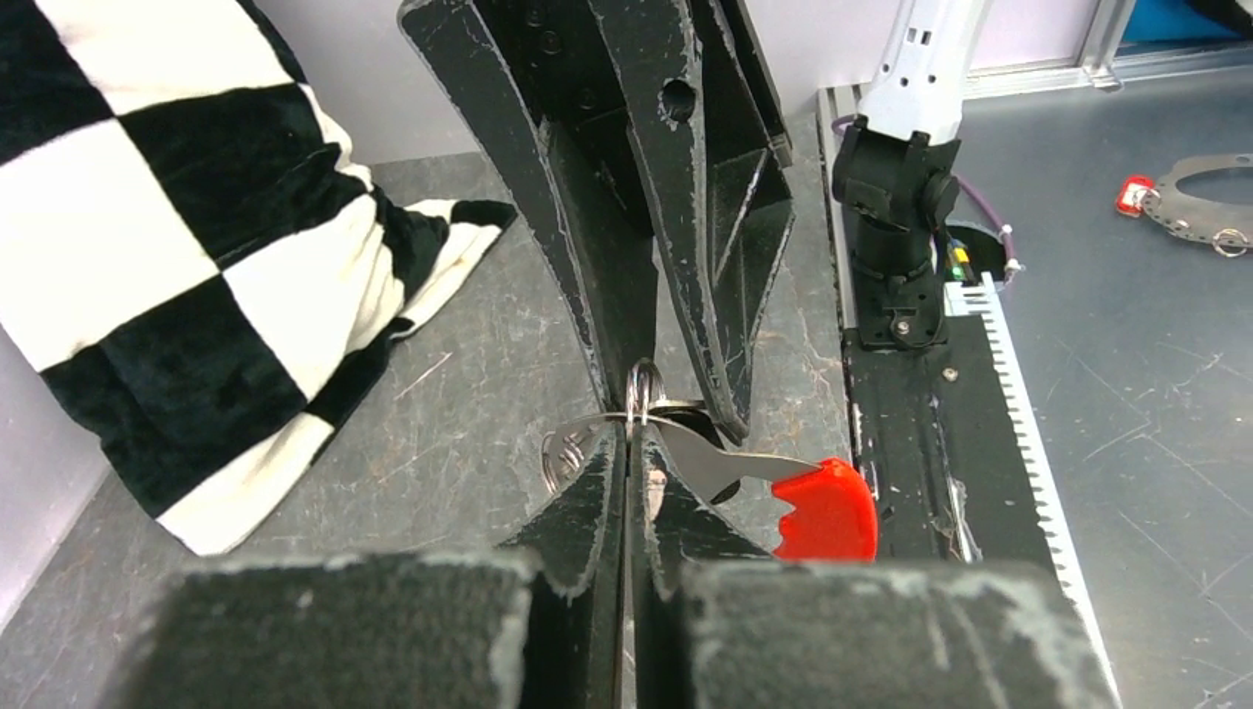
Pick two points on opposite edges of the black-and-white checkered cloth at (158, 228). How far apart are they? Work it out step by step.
Real span ≈ 34.0 cm
Edges: (39, 371), (297, 63)
Span in the image = √((297 - 39)² + (371 - 63)²) = 402 px
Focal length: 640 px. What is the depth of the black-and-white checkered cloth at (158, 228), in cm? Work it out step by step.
Distance from the camera = focal length × real span / span in the image = 640 × 34.0 / 402 = 54.1 cm
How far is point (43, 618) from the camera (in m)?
0.53
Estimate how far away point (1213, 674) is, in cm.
35.6
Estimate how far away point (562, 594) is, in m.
0.04
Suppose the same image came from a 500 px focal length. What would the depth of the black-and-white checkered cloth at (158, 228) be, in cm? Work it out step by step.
Distance from the camera = focal length × real span / span in the image = 500 × 34.0 / 402 = 42.3 cm
